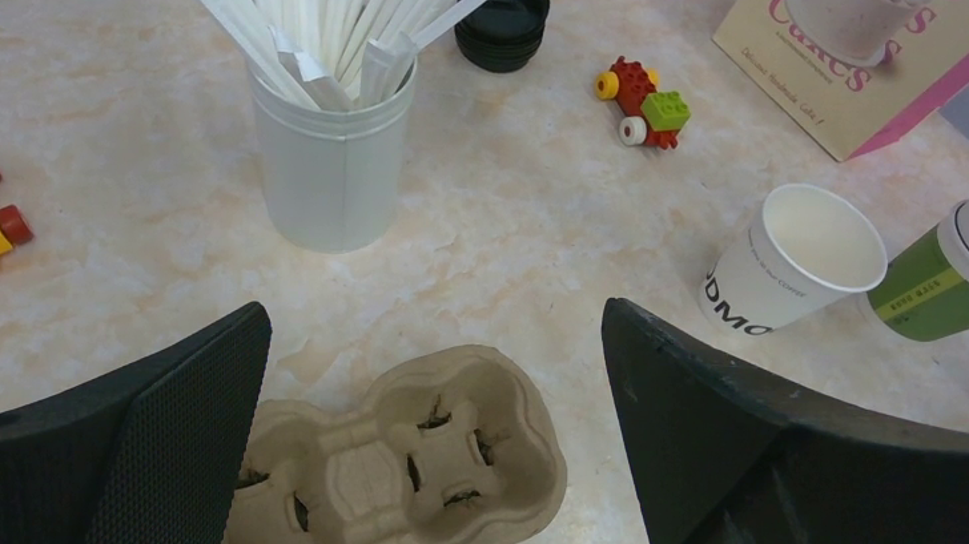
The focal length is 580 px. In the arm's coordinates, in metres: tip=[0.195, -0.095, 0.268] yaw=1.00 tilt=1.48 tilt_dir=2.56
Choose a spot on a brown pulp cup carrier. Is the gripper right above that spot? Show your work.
Brown pulp cup carrier: pixel (423, 474)
Spot straight below the gripper: (386, 473)
Offset right in the image ≈ 0.025 m
Offset up in the image ≈ 0.010 m
Image right, in the arm's axes = (cos(yaw), sin(yaw)) = (cos(1.00), sin(1.00)) = (0.540, 0.841)
Image up, in the arm's axes = (-sin(yaw), cos(yaw)) = (-0.841, 0.540)
Move = offset right × image right + offset up × image up = 0.025 × (0.540, 0.841) + 0.010 × (-0.841, 0.540) = (0.005, 0.026) m
New position = tip + move = (0.195, -0.095) + (0.005, 0.026) = (0.200, -0.069) m
Distance to move = √(0.005² + 0.026²) = 0.026 m
Lined up (within 0.02 m)? 0.026 ≥ 0.02, so no
